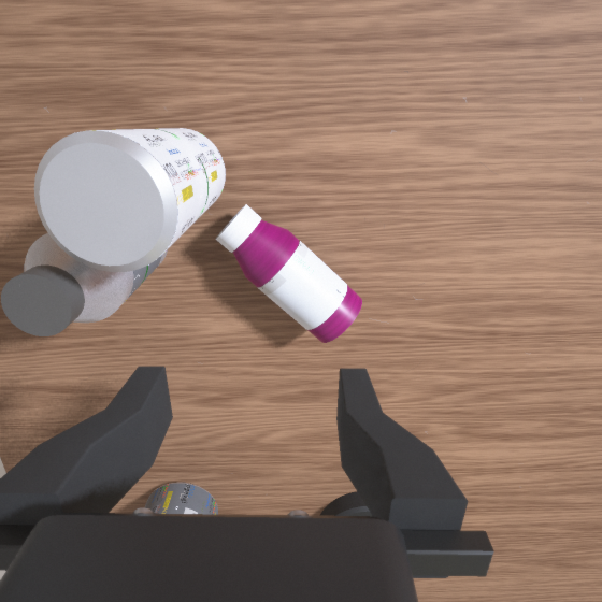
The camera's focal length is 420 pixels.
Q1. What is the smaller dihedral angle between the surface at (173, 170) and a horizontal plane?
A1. 90°

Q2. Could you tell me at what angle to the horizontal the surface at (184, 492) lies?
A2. 90°

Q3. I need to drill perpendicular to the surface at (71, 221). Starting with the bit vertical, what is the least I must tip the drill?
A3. 0°

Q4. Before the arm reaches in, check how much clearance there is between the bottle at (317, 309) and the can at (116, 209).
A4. 16 mm

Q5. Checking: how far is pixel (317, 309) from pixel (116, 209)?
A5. 147 mm

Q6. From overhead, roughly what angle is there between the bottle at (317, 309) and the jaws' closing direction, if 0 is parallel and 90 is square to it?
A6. 43°

